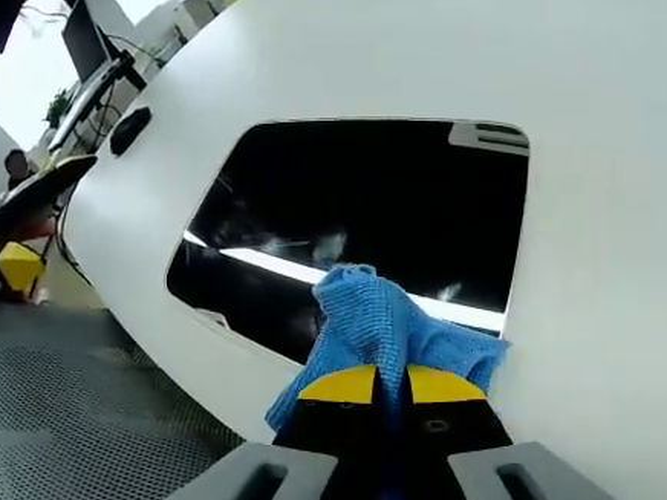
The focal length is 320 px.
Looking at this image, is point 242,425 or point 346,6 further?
point 346,6

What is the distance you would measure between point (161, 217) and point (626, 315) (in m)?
0.35

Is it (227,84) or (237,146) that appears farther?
(227,84)

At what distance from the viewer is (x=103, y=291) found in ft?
0.93

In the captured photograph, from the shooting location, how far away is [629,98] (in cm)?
13.0

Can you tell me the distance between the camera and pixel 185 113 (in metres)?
0.38

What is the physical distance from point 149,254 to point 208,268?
0.327ft

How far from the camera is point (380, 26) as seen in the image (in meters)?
0.28

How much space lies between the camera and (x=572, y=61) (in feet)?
0.53

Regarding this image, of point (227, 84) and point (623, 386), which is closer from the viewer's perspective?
point (623, 386)

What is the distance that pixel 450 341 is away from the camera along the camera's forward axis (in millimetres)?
105

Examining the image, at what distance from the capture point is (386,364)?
9.9 centimetres

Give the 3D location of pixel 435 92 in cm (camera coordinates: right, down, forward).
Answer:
(7.1, -11.2, 20.1)

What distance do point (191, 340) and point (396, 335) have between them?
0.15m

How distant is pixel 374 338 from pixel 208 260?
0.15m

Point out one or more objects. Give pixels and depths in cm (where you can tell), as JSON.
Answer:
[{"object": "mirror", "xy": [357, 219]}, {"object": "white desk", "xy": [632, 127], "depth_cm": 12.3}, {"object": "blue cleaning cloth", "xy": [387, 329], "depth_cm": 10.4}]

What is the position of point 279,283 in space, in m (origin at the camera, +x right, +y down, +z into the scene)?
(-0.030, 0.019, 0.178)

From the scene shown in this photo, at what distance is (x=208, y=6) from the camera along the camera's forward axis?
10.503ft
